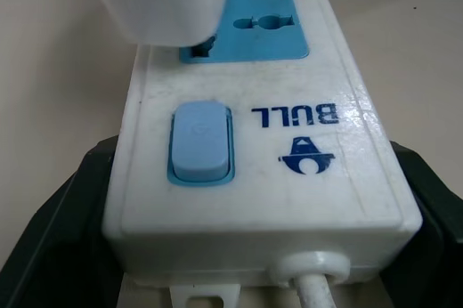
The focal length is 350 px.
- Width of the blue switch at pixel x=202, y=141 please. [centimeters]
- 1.2 cm
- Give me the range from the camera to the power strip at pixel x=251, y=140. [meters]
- 0.069 m
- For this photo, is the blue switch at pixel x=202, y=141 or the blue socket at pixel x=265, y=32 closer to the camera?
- the blue switch
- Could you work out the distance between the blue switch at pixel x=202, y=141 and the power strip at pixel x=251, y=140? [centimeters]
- 1.0 cm
